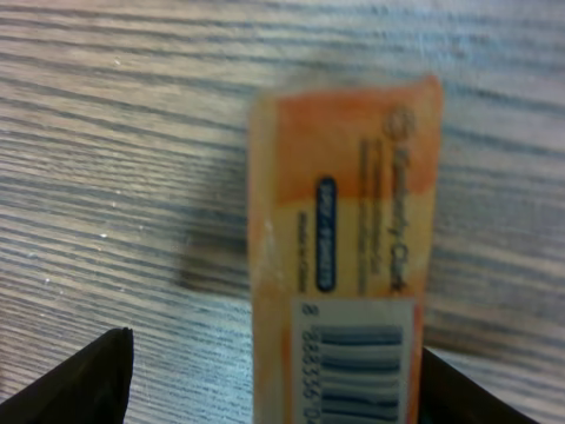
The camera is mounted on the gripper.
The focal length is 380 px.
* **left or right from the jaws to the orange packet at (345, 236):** right
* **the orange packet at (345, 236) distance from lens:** 4.7 centimeters
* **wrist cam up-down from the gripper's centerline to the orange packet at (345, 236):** 4.9 centimeters up
